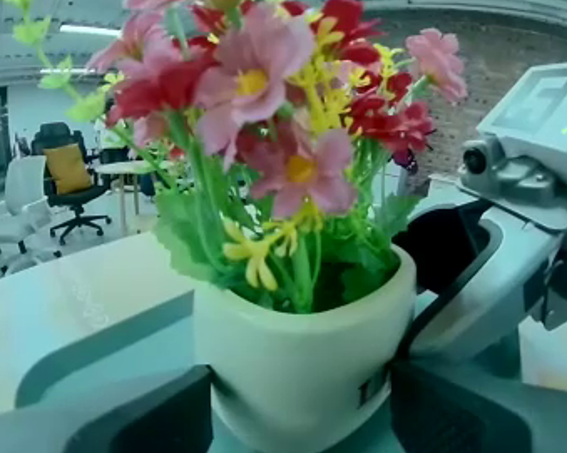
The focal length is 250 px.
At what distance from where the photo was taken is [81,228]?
7.993 feet

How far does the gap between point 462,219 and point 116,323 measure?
0.262m

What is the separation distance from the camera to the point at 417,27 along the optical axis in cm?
222.7

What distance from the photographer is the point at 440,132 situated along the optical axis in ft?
7.961

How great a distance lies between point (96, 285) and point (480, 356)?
35.6cm

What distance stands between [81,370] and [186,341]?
0.078m

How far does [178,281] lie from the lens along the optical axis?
0.246 meters

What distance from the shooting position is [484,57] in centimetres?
193.2

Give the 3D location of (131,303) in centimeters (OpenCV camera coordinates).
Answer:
(-14.0, 6.8, 20.7)

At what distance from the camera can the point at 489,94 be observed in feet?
6.608

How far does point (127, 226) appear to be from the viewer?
6.208 feet

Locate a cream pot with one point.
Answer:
(300,358)

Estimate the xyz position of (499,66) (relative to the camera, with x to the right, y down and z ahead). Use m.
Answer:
(2.165, -1.707, 1.866)

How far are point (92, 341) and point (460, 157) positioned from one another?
10.278ft

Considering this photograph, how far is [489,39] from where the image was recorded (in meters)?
1.840
